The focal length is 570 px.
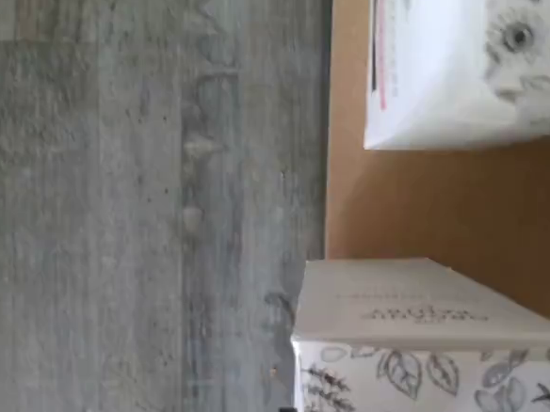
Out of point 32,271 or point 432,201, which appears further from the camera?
point 32,271

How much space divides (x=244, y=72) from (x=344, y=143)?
0.104 meters

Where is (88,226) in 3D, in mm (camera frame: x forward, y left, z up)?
(384, 125, -14)

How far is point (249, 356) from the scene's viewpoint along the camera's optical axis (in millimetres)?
390

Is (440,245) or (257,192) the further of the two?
(257,192)

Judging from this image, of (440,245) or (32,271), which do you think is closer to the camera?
(440,245)

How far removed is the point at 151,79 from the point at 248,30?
0.073 metres

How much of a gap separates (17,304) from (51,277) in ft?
0.094

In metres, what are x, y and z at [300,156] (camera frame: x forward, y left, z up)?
(0.386, -0.018, 0.034)

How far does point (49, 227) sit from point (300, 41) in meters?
0.209

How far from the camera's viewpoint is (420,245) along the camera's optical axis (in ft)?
1.044

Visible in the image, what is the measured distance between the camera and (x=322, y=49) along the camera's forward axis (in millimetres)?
384

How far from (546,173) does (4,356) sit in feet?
1.182

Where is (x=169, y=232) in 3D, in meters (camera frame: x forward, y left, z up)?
(0.385, 0.072, -0.018)

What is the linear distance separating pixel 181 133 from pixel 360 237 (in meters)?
0.145

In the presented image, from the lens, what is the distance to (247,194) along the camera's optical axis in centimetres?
38.6

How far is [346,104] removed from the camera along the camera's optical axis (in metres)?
0.317

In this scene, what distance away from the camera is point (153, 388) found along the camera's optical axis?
38.9 centimetres

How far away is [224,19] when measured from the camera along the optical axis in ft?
1.253

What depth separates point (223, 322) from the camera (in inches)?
15.29

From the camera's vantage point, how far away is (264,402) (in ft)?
1.283
